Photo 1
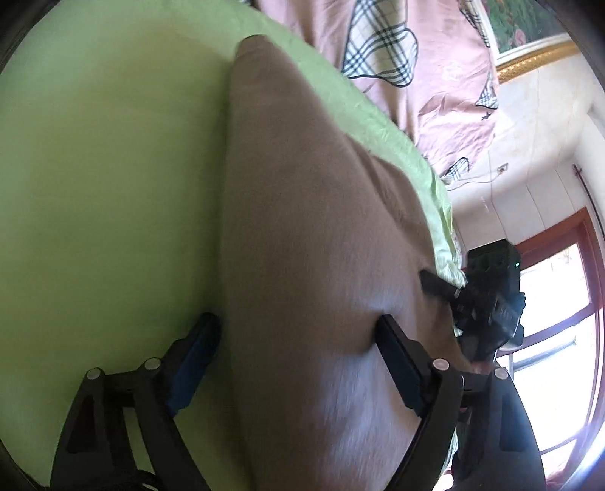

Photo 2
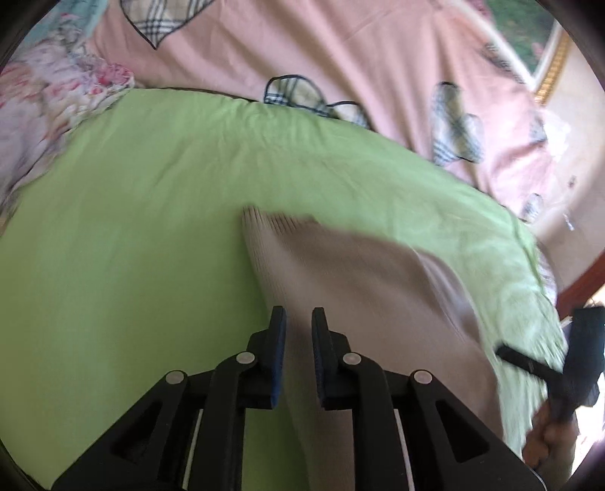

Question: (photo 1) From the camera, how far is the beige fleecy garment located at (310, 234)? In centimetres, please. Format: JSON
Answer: {"estimate_cm": 9.2}

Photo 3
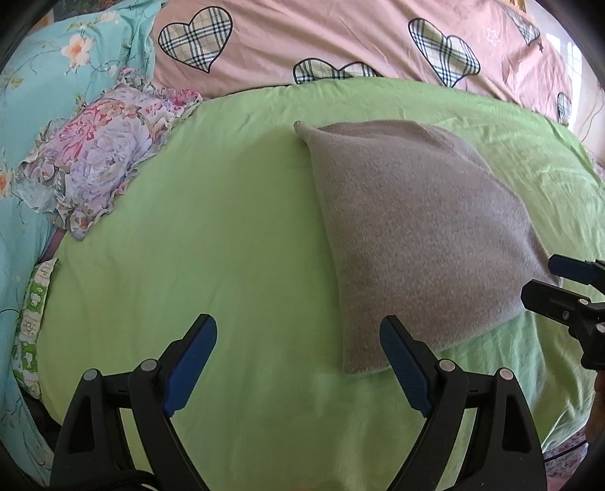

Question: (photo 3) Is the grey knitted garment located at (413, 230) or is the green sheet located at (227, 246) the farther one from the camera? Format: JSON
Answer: {"estimate": "green sheet"}

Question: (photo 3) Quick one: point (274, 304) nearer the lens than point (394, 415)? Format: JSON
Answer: {"estimate": false}

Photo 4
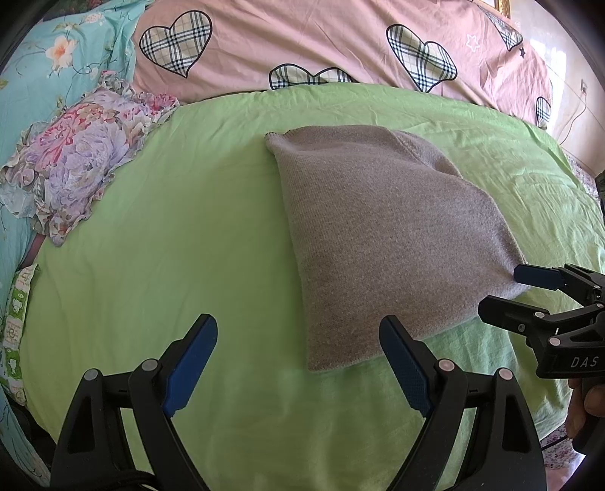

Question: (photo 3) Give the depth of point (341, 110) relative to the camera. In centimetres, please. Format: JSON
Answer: {"estimate_cm": 36.1}

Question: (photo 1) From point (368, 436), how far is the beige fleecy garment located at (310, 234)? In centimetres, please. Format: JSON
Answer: {"estimate_cm": 9.6}

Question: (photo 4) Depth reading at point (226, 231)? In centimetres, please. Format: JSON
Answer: {"estimate_cm": 23.6}

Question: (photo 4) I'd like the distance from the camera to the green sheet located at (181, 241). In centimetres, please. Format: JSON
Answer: {"estimate_cm": 23.4}

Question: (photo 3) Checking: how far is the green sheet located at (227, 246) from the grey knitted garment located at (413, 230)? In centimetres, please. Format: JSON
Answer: {"estimate_cm": 16.9}

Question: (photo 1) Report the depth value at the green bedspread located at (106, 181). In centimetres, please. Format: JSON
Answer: {"estimate_cm": 7.5}

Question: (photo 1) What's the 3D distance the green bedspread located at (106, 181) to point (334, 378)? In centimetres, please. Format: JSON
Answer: {"estimate_cm": 12.9}

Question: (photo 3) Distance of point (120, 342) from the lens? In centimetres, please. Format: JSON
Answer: {"estimate_cm": 17.3}

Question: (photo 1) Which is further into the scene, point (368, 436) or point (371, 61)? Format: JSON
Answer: {"estimate": "point (371, 61)"}

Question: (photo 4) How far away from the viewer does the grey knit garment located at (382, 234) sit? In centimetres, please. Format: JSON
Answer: {"estimate_cm": 16.7}

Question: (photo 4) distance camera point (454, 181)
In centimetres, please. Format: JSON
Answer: {"estimate_cm": 19.9}

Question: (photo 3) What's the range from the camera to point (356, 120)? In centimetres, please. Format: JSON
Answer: {"estimate_cm": 33.7}

